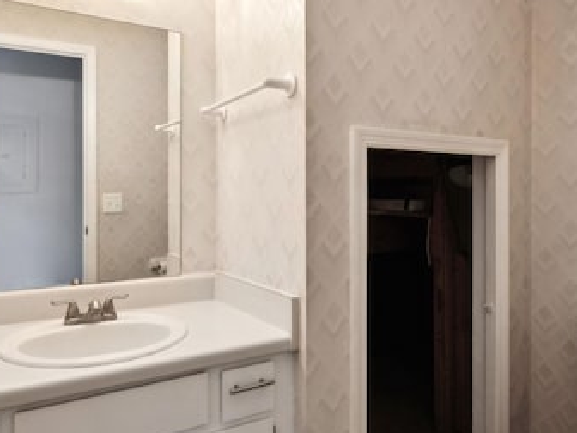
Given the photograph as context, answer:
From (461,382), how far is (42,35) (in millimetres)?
2251

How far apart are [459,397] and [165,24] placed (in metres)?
2.10

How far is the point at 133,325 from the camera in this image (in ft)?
5.10

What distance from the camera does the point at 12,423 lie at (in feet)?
3.51

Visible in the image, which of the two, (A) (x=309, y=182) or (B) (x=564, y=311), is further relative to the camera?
(B) (x=564, y=311)

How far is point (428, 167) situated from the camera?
2.26m

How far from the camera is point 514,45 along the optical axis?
6.17ft

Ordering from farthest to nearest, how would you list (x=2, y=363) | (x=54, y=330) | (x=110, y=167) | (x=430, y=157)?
1. (x=430, y=157)
2. (x=110, y=167)
3. (x=54, y=330)
4. (x=2, y=363)

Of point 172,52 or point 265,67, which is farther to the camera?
point 172,52

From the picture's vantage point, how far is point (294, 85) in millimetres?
1372

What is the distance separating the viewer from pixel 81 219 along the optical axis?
1.72m

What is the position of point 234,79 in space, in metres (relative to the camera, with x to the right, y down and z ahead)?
(-0.21, -0.54, 1.79)

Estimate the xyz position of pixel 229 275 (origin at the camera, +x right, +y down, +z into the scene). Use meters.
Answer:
(-0.23, 0.23, 1.79)

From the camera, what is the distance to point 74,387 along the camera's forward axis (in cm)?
111

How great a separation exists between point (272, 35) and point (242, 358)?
1029 mm

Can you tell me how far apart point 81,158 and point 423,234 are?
2167 mm

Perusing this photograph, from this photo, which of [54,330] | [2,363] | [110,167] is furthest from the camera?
[110,167]

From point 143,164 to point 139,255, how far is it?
0.36 metres

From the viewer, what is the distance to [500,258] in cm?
186

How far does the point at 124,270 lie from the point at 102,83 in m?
0.72

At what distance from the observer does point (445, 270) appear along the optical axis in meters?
2.14

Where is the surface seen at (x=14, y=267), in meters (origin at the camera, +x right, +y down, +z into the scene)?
(-0.94, 0.17, 1.58)

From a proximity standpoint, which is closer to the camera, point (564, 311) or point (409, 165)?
point (564, 311)
